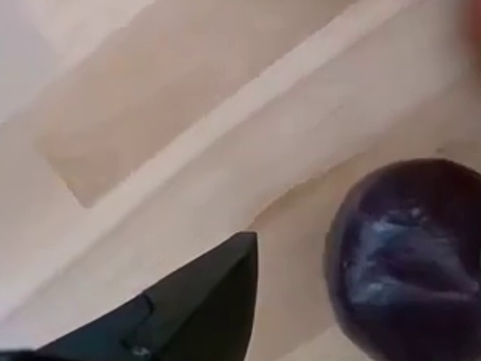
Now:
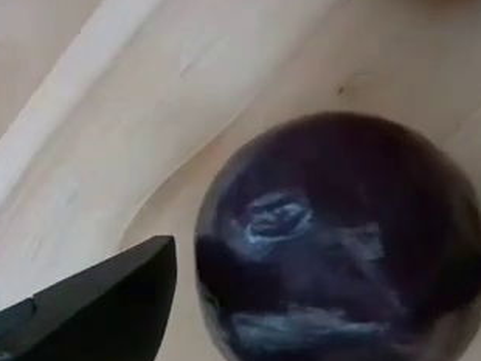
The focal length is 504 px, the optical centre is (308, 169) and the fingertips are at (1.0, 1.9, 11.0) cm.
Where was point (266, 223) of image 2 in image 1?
[399, 217]
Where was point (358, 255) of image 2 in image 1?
[449, 248]
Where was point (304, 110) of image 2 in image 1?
[417, 156]
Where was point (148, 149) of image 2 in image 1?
[291, 159]
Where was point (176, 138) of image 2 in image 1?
[311, 157]
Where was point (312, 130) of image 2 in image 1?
[428, 165]
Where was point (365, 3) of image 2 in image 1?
[463, 96]
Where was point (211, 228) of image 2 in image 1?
[356, 215]
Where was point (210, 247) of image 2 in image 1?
[351, 227]
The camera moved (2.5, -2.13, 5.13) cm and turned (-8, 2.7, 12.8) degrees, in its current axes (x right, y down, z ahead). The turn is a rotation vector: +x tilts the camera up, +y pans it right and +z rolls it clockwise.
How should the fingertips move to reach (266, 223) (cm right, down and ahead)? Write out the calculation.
In image 1: (399, 217)
Lens distortion: small
With the camera's turn undone = (399, 217) rotated by (8, -2.7, -12.8) degrees = (375, 128)
Disparity in x = 375 - 266 = 109 px
Pixels from centre = 375 - 308 = 67 px
Depth = (focal length * move right - pixels from centre * move ahead) / disparity = (504 * 2.5 - 67 * 5.13) / 109 = (1260 - 343.71) / 109 = 916.29 / 109 = 8.4 cm
Right of the camera = (x - centre x) * depth / focal length = (266 - 308) * 8.4 / 504 = -0.7 cm
Down from the camera = (y - centre y) * depth / focal length = (223 - 169) * 8.4 / 504 = 0.9 cm
From the fingertips = (right, down, depth) - fingertips = (-0.7, 0.9, 8.4) - (1.0, 1.9, 11.0) = (-1.7, -1.0, -2.6) cm
If I closed now, would that point be between the fingertips? no
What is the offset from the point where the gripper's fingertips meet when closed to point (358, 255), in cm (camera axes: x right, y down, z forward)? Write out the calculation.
In image 1: (449, 248)
Lens distortion: small
With the camera's turn undone = (449, 248) rotated by (8, -2.7, -12.8) degrees = (429, 147)
Disparity in y = 147 - 255 = -108 px
Pixels from centre = 147 - 169 = -22 px
Depth = (focal length * move down - pixels from centre * move ahead) / disparity = (504 * (-2.13) - (-22) * 5.13) / (-108) = (-1073.52 - (-112.86)) / (-108) = -960.66 / (-108) = 8.9 cm
Right of the camera = (x - centre x) * depth / focal length = (358 - 308) * 8.9 / 504 = 0.9 cm
Down from the camera = (y - centre y) * depth / focal length = (255 - 169) * 8.9 / 504 = 1.5 cm
From the fingertips = (right, down, depth) - fingertips = (0.9, 1.5, 8.9) - (1.0, 1.9, 11.0) = (-0.1, -0.4, -2.1) cm
If I closed now, would that point be between the fingertips? maybe
